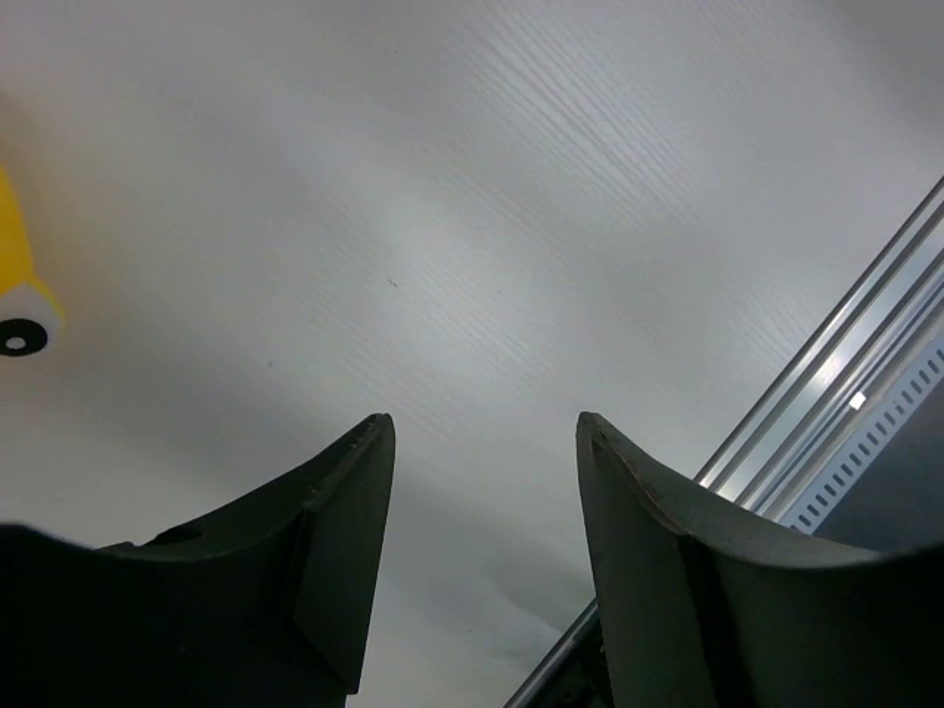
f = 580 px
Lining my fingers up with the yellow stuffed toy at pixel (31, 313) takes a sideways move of 21 cm left.
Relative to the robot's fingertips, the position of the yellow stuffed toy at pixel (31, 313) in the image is higher.
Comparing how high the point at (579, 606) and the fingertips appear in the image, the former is lower.
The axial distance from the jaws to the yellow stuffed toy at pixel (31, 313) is 10 cm.
